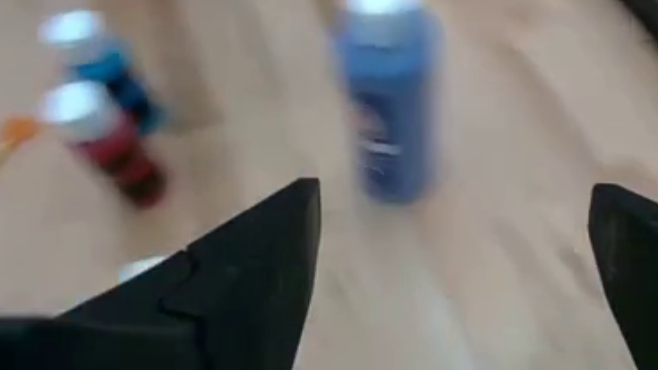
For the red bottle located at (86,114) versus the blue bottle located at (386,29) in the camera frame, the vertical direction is down.
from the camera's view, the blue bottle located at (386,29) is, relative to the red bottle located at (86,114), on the right.
